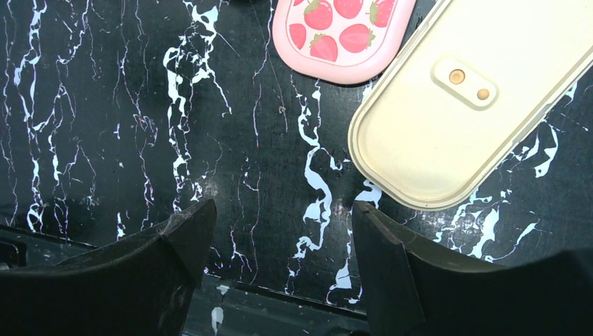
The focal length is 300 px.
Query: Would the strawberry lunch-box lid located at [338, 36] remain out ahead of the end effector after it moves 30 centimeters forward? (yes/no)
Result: No
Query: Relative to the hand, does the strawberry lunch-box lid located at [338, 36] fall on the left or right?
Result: Right.
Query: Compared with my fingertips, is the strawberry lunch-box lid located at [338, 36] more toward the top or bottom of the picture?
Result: Top.
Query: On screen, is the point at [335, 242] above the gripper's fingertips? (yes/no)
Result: No.
